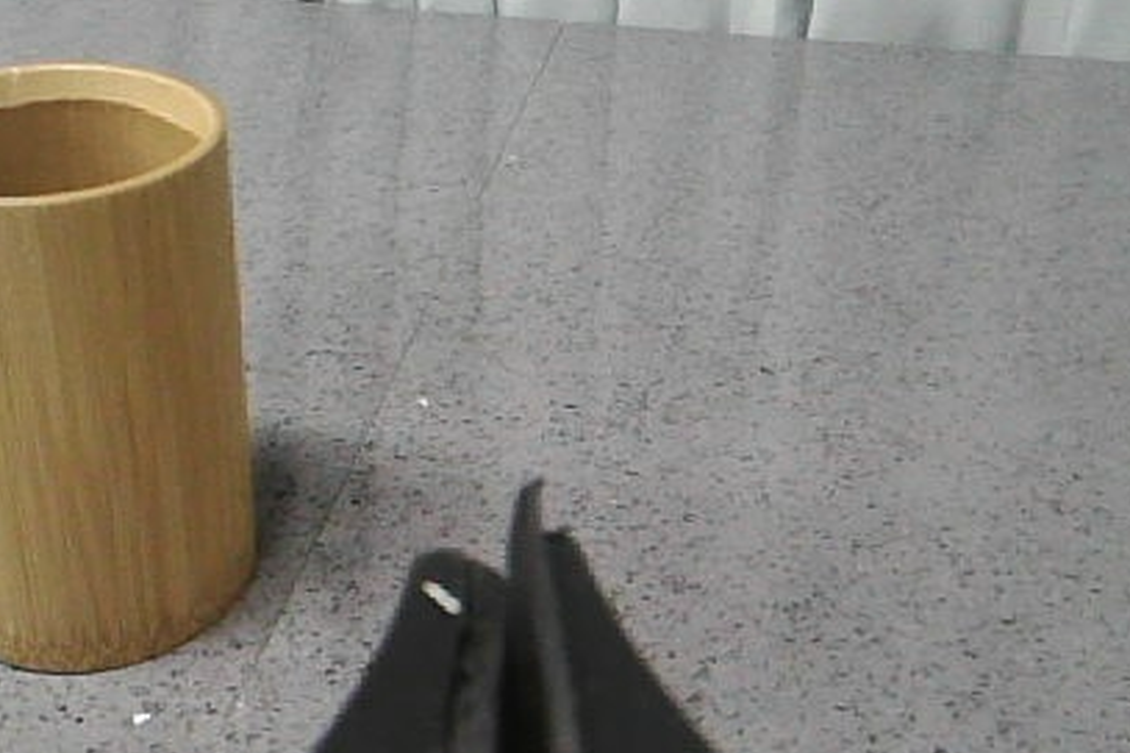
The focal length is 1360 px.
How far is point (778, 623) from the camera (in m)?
0.357
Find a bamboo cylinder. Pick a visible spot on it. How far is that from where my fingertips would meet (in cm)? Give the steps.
Where the fingertips would meet: at (509, 652), depth: about 11.7 cm
Bamboo cylinder: at (59, 545), depth: about 32.0 cm
Ahead = object depth - fingertip depth = 32.0 - 11.7 = 20.3 cm
Right of the fingertips: about -9.9 cm
Down from the fingertips: about 3.1 cm
Total distance = sqrt(ahead^2 + right^2 + down^2) = sqrt(20.3^2 + (-9.9)^2 + 3.1^2) = 22.8 cm
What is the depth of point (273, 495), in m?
0.401
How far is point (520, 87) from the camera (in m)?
0.698
